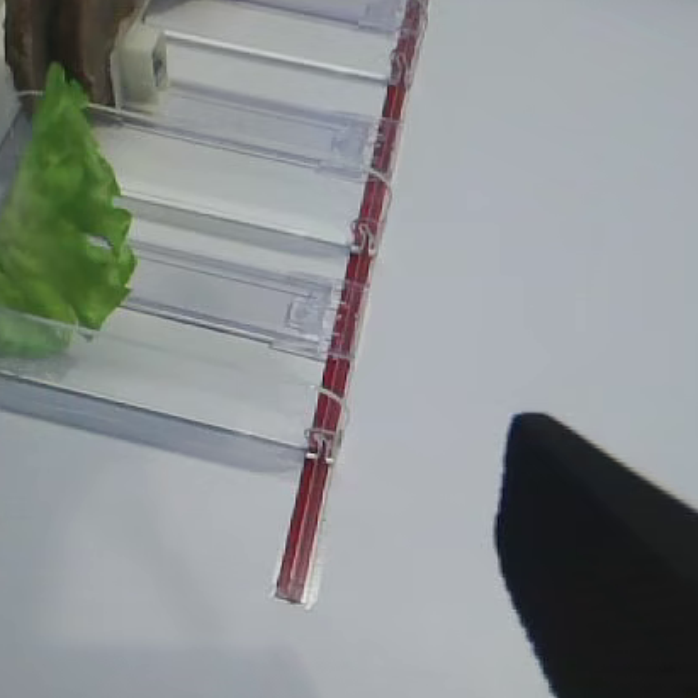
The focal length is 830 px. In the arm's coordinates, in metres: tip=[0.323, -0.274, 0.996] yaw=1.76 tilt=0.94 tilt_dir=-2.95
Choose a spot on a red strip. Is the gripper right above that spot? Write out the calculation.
Red strip: at (360, 253)
Spot straight below the gripper: (244, 653)
Error right in the picture ≈ 0.053 m
Error up in the picture ≈ 0.173 m
Picture right, in the arm's axes = (cos(yaw), sin(yaw)) = (cos(1.76), sin(1.76)) = (-0.188, 0.982)
Picture up, in the arm's axes = (-sin(yaw), cos(yaw)) = (-0.982, -0.188)
Move = error right × picture right + error up × picture up = 0.053 × (-0.188, 0.982) + 0.173 × (-0.982, -0.188) = (-0.180, 0.020) m
Target = tip + move = (0.323, -0.274) + (-0.180, 0.020) = (0.143, -0.254) m
Length of the move = √((-0.180)² + 0.020²) = 0.181 m
Lined up (within 0.02 m)? 0.181 ≥ 0.02, so no
